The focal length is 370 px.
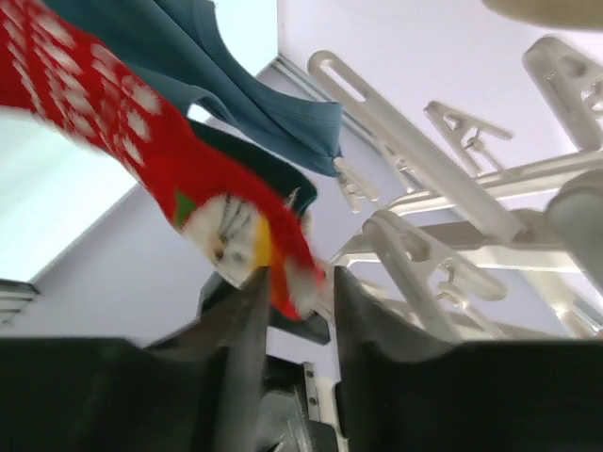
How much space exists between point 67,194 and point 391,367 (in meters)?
0.686

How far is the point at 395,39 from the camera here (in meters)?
0.582

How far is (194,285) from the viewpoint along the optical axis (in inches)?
29.96

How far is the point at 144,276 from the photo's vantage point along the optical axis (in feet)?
2.505

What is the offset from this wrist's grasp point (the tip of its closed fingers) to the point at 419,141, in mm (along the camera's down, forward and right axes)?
(-51, 2, 51)

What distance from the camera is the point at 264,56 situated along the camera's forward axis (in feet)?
2.636

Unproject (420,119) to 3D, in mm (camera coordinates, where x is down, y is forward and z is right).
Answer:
(-196, 690, 228)

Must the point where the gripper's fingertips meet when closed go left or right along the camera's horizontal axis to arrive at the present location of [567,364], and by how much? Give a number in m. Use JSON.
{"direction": "right", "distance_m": 0.026}

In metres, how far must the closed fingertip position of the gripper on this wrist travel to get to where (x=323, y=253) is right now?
0.639

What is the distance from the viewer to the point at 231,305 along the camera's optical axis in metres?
0.100

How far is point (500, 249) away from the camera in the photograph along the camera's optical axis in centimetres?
15.1

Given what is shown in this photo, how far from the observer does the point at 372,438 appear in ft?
0.222

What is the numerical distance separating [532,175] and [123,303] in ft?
2.508

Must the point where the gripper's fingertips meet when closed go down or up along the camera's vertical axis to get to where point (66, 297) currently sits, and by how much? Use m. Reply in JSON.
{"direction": "down", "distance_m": 0.137}

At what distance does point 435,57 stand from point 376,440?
0.598 m

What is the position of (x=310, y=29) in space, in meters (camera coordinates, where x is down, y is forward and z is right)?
(-0.377, 0.716, 0.021)

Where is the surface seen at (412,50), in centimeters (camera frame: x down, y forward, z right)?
(-27.1, 57.4, 17.7)

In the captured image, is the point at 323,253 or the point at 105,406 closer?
the point at 105,406

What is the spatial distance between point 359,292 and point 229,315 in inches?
1.58

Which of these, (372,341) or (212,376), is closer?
(212,376)

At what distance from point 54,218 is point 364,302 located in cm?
67.2

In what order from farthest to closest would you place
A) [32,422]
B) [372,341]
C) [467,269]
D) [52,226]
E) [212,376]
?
[52,226] > [467,269] > [372,341] > [212,376] > [32,422]

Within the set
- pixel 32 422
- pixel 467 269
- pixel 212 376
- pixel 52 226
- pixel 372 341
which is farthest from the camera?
pixel 52 226

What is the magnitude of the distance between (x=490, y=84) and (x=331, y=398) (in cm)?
48.9

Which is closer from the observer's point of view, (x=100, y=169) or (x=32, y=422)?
(x=32, y=422)

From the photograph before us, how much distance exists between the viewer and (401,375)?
45mm

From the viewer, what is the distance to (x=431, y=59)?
563 mm
